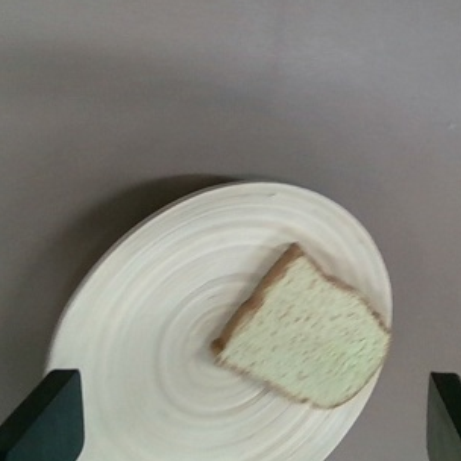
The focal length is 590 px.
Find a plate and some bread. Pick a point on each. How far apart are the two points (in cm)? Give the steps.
Plate: pixel (150, 423), depth ≈ 47.9 cm
Bread: pixel (304, 334), depth ≈ 51.0 cm
Difference across the image ≈ 14.2 cm
Depth difference = 51.0 − 47.9 = 3.1 cm
Distance = √(difference across the image² + depth difference²) = √(14.2² + 3.1²) = 14.5 cm
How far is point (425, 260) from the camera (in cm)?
62.1
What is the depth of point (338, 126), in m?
0.526
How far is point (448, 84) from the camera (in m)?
0.581
